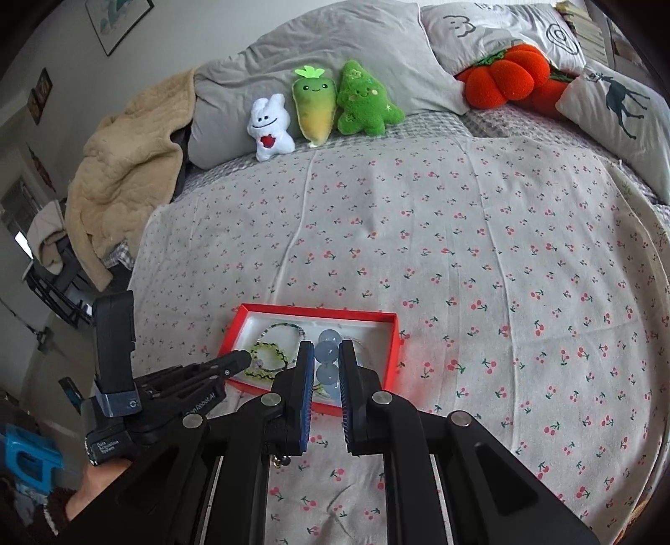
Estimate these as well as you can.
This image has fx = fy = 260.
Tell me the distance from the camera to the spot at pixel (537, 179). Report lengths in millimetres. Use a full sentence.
The z-distance from the camera to the spot at pixel (537, 179) is 289 millimetres.
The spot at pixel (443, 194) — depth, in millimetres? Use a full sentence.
From the viewpoint of this photo, the spot at pixel (443, 194) is 356 millimetres away.
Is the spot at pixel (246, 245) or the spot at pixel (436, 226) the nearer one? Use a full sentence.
Comparing how far the spot at pixel (246, 245) and the spot at pixel (436, 226) are from the camera, the nearer is the spot at pixel (436, 226).
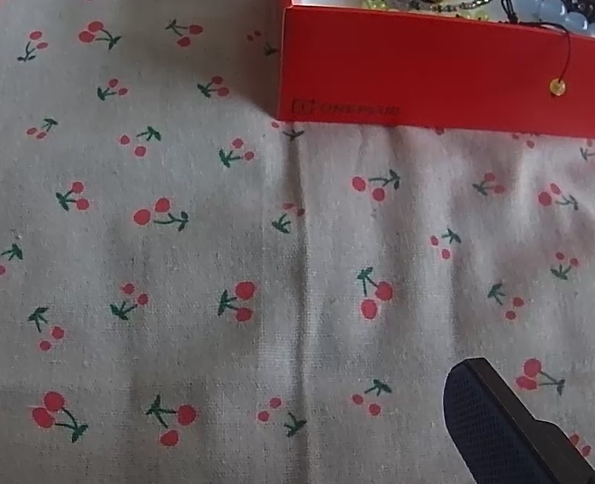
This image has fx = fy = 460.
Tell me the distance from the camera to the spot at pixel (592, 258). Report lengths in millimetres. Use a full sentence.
The z-distance from the camera to the spot at pixel (592, 258) is 192 millimetres.
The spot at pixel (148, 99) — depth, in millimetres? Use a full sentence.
From the viewpoint of this photo, the spot at pixel (148, 99) is 198 millimetres away.
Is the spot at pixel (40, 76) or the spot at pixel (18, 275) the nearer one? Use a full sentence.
Comparing how far the spot at pixel (40, 76) and the spot at pixel (18, 275) are from the camera, the nearer is the spot at pixel (18, 275).
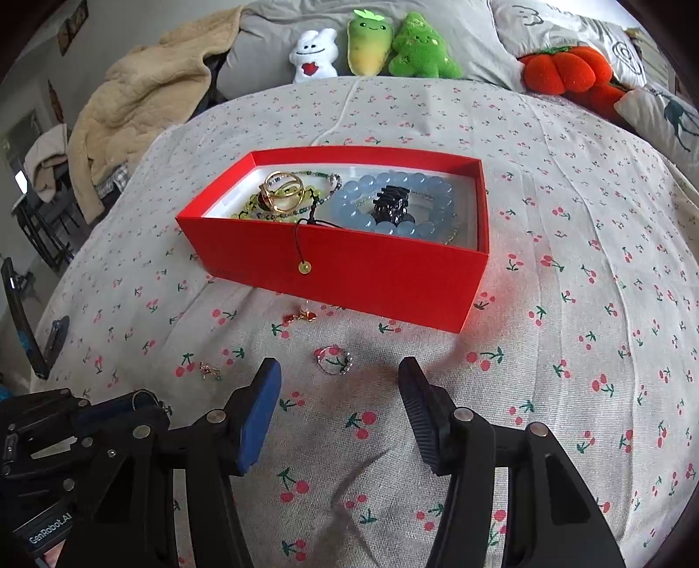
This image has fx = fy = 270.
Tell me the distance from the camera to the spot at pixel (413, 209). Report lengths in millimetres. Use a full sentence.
The z-distance from the camera to the spot at pixel (413, 209) is 145 millimetres.
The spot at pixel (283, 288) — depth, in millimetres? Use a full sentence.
From the viewpoint of this photo, the spot at pixel (283, 288) is 163 millimetres away.
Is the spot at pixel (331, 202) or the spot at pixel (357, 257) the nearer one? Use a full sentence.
Comparing how far the spot at pixel (331, 202) and the spot at pixel (357, 257) are from the camera, the nearer is the spot at pixel (357, 257).
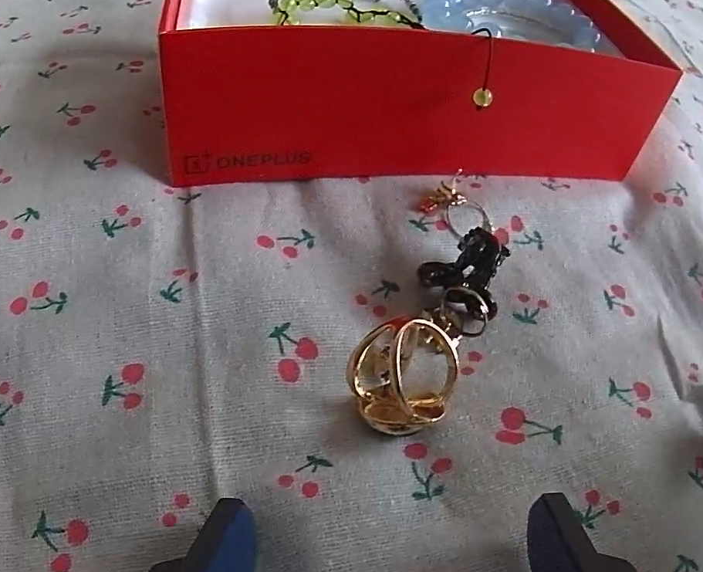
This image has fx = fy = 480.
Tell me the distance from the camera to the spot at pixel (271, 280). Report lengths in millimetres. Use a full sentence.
The z-distance from the camera to the spot at pixel (271, 280) is 164 millimetres.
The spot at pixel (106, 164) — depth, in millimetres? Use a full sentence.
From the viewpoint of this photo, the spot at pixel (106, 164) is 180 millimetres away.
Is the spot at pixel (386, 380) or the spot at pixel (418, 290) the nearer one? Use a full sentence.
Comparing how far the spot at pixel (386, 380) and the spot at pixel (418, 290) are from the camera, the nearer is the spot at pixel (386, 380).
